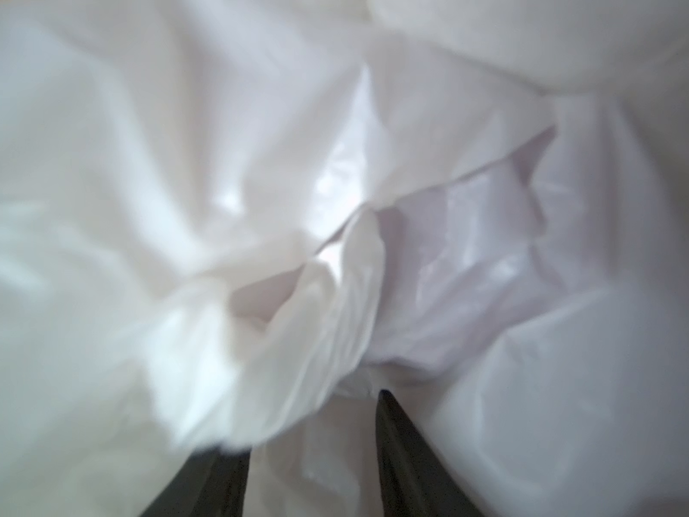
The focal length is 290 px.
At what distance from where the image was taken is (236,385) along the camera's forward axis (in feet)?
0.321

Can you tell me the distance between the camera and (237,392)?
0.307 ft

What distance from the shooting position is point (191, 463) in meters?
0.063

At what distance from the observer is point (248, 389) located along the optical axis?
97 mm

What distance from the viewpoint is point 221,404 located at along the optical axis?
0.389 feet

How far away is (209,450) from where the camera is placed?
2.65 inches

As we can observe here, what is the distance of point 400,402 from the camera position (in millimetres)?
153

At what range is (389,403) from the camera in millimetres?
88

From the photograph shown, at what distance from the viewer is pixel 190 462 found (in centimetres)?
6.4

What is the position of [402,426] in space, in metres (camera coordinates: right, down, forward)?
(0.015, 0.041, 0.079)
